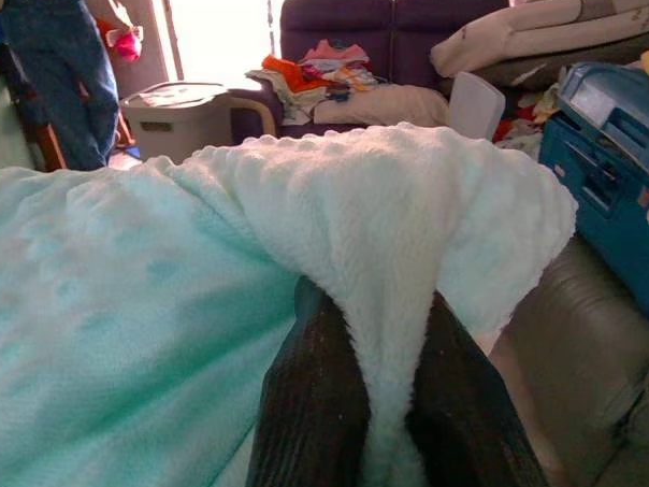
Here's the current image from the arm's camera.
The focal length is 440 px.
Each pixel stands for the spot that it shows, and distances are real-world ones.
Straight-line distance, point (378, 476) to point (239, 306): 4.9 centimeters.
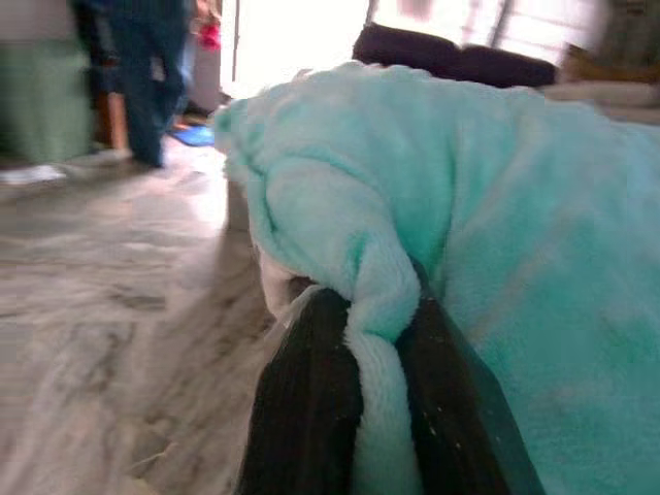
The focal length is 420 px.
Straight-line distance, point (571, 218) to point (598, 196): 1.4 centimeters.
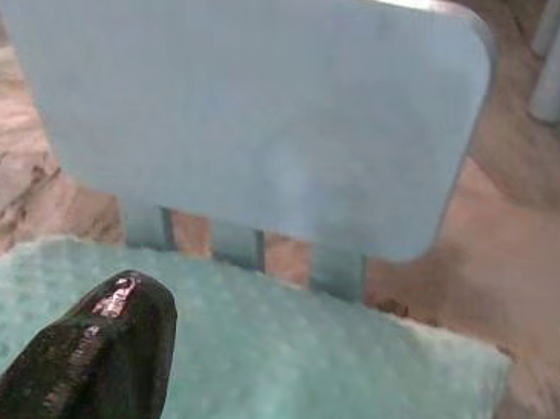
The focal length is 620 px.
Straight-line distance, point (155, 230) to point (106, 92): 12.9 centimeters.
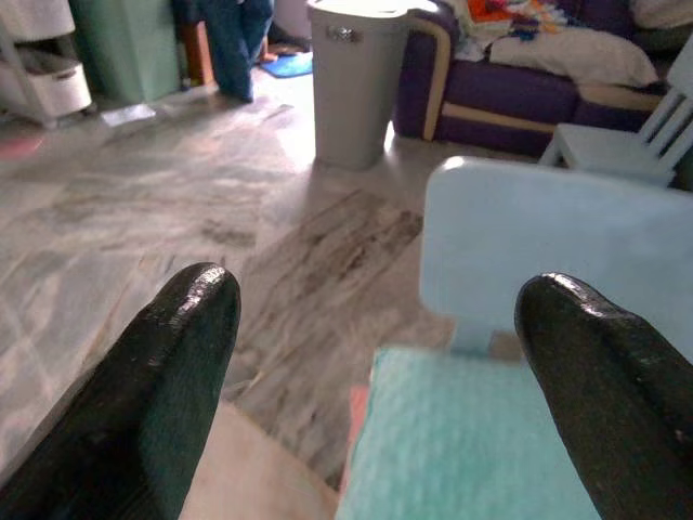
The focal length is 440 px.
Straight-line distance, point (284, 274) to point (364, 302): 24.0 centimeters.
